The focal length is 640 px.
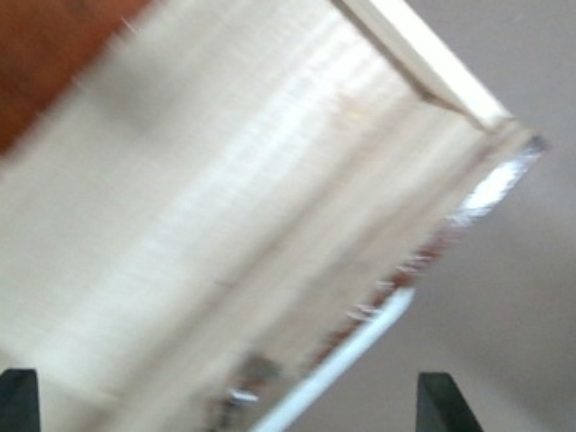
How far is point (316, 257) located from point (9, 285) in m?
0.15

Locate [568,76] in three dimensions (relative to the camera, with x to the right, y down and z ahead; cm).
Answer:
(19.2, -9.6, 43.8)

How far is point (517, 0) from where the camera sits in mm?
414

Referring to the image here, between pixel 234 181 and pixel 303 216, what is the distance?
1.51 inches

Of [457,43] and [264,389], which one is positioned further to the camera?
[457,43]

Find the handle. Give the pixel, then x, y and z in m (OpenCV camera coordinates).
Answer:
(292, 403), at (0.001, 0.078, 0.275)

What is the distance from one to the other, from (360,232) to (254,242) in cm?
5.9

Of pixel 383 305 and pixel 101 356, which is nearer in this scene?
pixel 383 305

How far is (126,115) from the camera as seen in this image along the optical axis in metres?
0.29

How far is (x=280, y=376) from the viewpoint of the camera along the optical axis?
0.28 m

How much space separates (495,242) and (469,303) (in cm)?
5.1

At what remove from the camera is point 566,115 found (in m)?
0.45

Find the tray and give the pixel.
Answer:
[232,206]

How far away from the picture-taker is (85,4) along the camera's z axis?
184 mm

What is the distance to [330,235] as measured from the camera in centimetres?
29.9

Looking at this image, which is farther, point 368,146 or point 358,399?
point 358,399

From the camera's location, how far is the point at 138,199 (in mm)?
303

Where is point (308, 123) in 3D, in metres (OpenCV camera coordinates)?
(0.010, -0.044, 0.300)

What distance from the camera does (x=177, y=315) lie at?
32.9 cm
